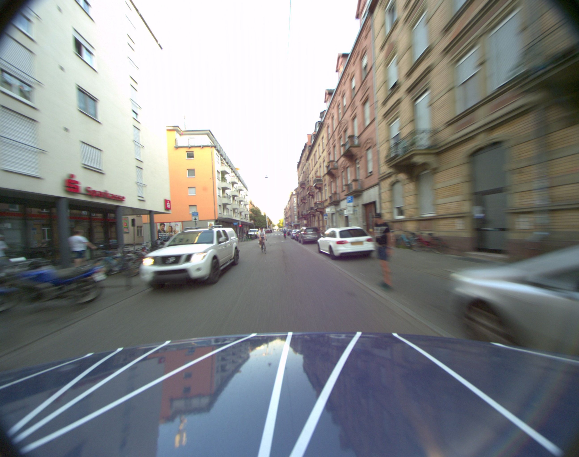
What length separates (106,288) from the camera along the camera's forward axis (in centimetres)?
653

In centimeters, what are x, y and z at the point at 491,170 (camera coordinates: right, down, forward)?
(671, -200, 679)

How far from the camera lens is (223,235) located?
321 inches

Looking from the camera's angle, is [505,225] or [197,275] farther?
[505,225]

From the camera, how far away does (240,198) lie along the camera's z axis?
49.9 m

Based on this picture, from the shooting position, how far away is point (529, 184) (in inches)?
219

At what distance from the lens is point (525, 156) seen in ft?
18.5

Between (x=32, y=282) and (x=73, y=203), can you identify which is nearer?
(x=32, y=282)

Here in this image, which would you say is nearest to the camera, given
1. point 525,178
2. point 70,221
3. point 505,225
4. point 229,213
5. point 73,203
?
point 525,178

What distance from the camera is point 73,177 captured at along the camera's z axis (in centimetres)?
949

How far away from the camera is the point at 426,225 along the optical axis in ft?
31.0

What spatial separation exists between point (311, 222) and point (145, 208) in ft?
107

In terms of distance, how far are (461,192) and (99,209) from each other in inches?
734

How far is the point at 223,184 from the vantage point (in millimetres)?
34073

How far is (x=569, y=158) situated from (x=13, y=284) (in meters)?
12.6

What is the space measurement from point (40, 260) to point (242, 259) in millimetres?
11878

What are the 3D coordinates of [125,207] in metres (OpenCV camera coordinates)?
(-10.23, -1.45, 12.63)

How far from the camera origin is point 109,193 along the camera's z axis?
11.4m

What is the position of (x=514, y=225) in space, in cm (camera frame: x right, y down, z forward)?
(653, -17, 595)

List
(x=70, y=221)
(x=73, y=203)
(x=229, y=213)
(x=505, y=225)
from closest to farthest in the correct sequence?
(x=505, y=225) < (x=73, y=203) < (x=70, y=221) < (x=229, y=213)

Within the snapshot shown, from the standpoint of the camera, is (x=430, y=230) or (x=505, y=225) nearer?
(x=505, y=225)

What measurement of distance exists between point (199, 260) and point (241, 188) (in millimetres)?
46752

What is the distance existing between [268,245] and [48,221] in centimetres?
1513
